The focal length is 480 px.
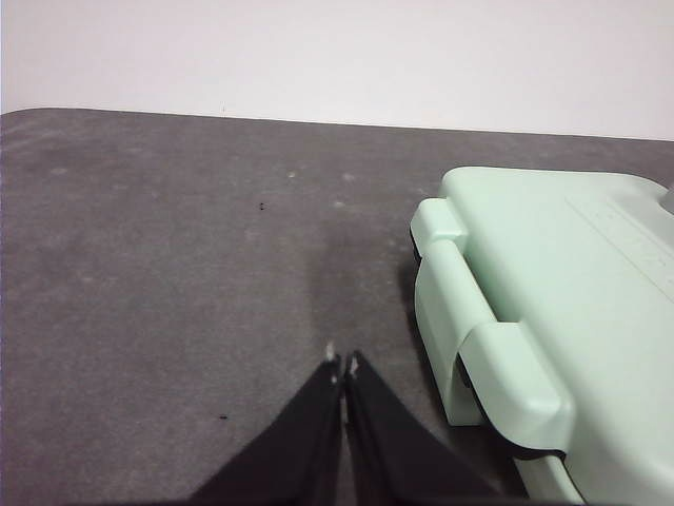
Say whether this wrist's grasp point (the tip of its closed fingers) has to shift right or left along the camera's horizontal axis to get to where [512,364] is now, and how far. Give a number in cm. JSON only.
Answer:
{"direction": "right", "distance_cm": 6.5}

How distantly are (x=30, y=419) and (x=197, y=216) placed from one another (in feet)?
0.721

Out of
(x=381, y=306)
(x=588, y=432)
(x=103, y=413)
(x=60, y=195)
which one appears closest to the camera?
(x=588, y=432)

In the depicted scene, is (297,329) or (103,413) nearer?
(103,413)

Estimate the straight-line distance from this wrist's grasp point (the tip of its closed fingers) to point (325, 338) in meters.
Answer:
0.186

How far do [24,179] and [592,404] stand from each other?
497 mm

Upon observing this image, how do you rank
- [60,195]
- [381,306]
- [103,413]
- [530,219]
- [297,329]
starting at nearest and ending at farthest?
1. [103,413]
2. [530,219]
3. [297,329]
4. [381,306]
5. [60,195]

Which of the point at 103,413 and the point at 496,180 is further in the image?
the point at 496,180

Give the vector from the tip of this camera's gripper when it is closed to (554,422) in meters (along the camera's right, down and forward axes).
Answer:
(0.073, 0.030, 0.047)

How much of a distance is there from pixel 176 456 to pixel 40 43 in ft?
1.940

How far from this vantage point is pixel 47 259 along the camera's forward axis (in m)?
0.350

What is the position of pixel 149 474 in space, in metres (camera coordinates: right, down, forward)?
(-0.090, 0.102, 0.221)

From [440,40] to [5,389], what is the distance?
0.613 metres

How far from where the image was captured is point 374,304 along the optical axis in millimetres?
341

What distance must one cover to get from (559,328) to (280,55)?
55.2 centimetres

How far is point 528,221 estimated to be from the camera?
275 mm

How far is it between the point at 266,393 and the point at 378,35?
52.5 centimetres

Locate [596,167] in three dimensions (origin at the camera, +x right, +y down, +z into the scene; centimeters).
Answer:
(32.9, -11.3, 62.9)

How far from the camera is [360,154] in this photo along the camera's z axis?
59.2cm

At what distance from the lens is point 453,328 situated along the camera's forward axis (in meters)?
0.231

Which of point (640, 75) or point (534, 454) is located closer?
point (534, 454)

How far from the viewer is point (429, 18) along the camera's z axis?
62.8cm

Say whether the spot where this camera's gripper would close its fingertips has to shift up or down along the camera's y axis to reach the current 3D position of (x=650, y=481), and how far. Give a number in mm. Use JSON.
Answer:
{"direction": "down", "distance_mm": 39}

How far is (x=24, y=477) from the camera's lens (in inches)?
8.42

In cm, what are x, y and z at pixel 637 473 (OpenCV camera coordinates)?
(8.9, 6.7, 14.6)

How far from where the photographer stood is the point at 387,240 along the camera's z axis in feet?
1.373

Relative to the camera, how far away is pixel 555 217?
0.931 feet
